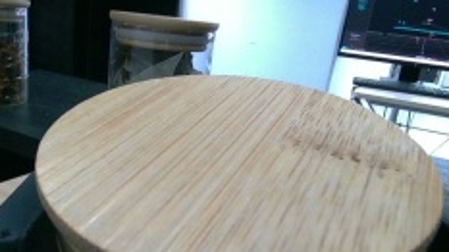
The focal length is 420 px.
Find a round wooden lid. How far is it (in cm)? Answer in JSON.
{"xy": [239, 195], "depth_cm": 6.5}
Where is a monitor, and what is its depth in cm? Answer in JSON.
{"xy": [430, 20], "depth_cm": 162.5}
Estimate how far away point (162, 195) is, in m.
0.065
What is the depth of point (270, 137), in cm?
8.2
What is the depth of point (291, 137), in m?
0.082
